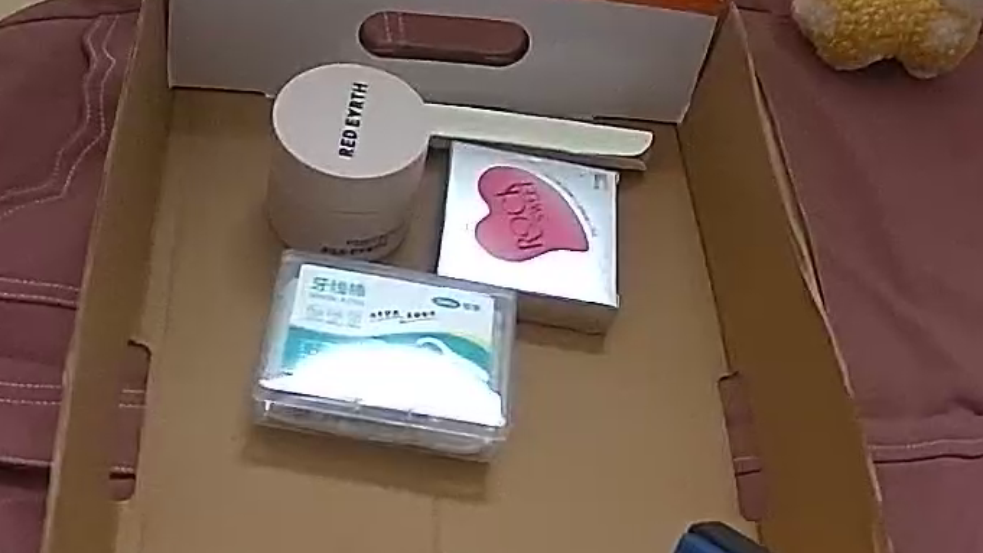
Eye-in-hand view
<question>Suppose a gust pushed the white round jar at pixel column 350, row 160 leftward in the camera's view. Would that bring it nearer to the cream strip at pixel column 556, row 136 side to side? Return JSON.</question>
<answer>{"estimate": "no"}</answer>
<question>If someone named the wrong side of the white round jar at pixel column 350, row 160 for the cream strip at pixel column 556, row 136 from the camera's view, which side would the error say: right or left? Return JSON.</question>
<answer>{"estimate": "left"}</answer>
